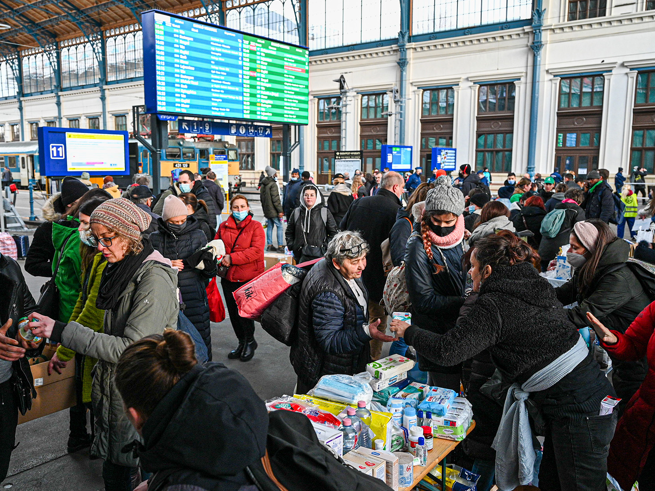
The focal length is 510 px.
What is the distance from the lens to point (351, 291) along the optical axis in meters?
3.06

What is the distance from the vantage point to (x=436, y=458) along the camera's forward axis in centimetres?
247

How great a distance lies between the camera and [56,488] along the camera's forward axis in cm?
314

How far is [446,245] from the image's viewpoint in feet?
11.5

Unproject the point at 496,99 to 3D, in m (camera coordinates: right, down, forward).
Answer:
(7.79, -6.79, 24.15)

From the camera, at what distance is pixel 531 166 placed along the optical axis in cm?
2327

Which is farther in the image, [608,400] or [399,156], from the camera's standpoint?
[399,156]

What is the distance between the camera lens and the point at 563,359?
8.04ft

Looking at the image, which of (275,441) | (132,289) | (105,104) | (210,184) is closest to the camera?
(275,441)

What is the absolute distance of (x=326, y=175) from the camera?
29.0m

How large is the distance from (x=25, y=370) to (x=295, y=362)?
1529 millimetres

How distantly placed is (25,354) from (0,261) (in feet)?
1.68

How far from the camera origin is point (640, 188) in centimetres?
2079

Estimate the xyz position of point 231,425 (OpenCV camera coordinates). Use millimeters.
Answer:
(-220, 412, 1144)

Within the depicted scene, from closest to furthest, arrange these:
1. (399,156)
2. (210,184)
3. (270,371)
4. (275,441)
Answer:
1. (275,441)
2. (270,371)
3. (210,184)
4. (399,156)

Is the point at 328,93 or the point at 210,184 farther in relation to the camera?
the point at 328,93

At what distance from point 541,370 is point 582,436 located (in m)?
0.42

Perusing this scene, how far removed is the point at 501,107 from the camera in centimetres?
2409

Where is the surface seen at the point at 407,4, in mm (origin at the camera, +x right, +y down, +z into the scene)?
(3808, -11627, 24788)

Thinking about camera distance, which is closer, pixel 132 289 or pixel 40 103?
pixel 132 289

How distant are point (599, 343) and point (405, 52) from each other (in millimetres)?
24452

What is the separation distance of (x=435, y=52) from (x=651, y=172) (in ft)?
35.0

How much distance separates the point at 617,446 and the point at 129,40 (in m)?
35.8
